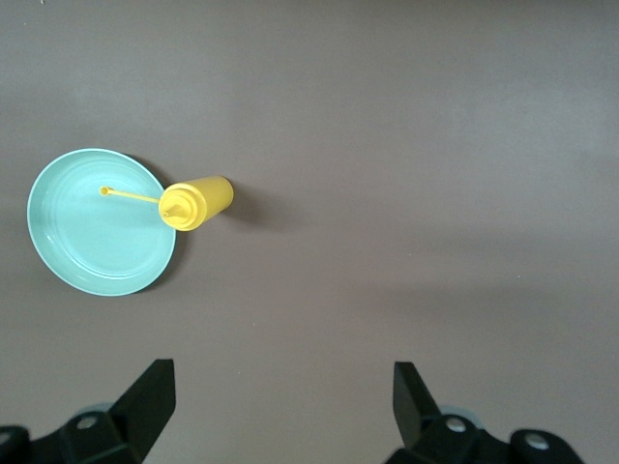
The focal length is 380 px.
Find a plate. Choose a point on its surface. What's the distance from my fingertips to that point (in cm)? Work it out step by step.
Where the fingertips would meet: at (287, 369), depth ≈ 16.4 cm
Plate: at (108, 246), depth ≈ 51.2 cm
Forward = object depth - fingertip depth = 51.2 - 16.4 = 34.8 cm
Right of the fingertips ≈ -26.9 cm
Down from the fingertips ≈ -4.3 cm
Total distance = √(forward² + right² + down²) = √(34.8² + (-26.9)² + (-4.3)²) = 44.2 cm
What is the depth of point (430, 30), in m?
0.460
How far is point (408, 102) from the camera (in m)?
0.477
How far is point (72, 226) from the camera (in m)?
0.508
